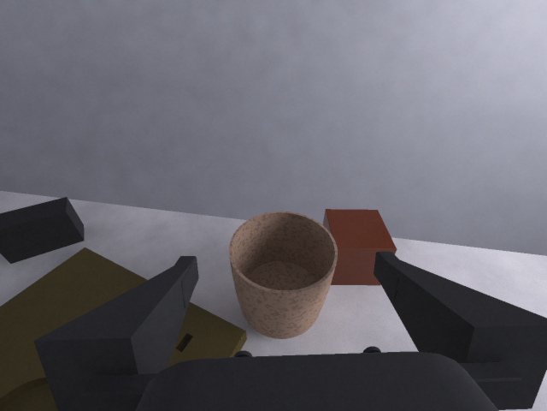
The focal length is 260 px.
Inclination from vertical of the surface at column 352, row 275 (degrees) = 0 deg
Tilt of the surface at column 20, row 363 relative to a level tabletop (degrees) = 0 deg
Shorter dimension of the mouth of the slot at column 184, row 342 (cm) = 0.5 cm
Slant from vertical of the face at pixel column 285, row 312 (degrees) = 2 deg
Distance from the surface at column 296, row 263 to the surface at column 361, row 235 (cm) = 5.8 cm
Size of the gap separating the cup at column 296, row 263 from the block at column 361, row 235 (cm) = 0.6 cm
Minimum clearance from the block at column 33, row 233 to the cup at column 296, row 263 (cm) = 15.9 cm
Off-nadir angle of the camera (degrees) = 51 deg
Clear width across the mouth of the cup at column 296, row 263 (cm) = 6.4 cm
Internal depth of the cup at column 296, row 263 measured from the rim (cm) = 5.2 cm
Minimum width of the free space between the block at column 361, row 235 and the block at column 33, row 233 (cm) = 22.1 cm
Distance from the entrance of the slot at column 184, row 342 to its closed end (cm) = 0.8 cm
